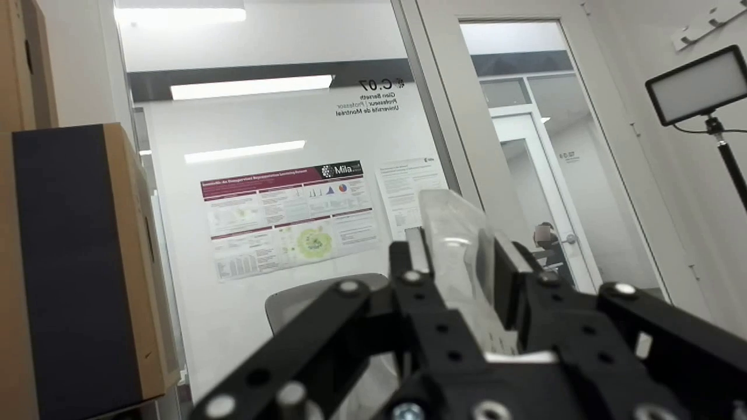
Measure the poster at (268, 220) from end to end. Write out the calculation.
Physical size: about 80.0 cm
Edge pixels: (210, 231), (371, 201)
Size in pixels = sqrt((371 - 210)^2 + (231 - 201)^2) = 164 px
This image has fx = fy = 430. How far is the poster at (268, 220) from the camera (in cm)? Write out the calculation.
Distance = focal length * physical size / size in pixels = 430 * 80.0 / 164 = 209.8 cm
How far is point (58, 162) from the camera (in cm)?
79.6
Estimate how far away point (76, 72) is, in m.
1.22
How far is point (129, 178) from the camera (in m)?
0.83
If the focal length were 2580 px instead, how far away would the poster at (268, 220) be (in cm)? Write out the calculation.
Distance = focal length * physical size / size in pixels = 2580 * 80.0 / 164 = 1258.5 cm
